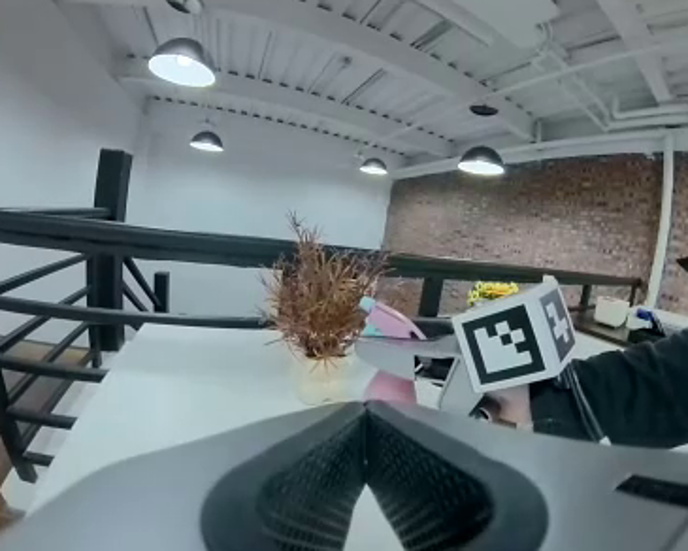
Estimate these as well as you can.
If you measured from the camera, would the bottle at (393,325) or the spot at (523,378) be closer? The spot at (523,378)
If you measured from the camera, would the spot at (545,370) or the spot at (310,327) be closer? The spot at (545,370)
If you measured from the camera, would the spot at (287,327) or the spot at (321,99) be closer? The spot at (287,327)
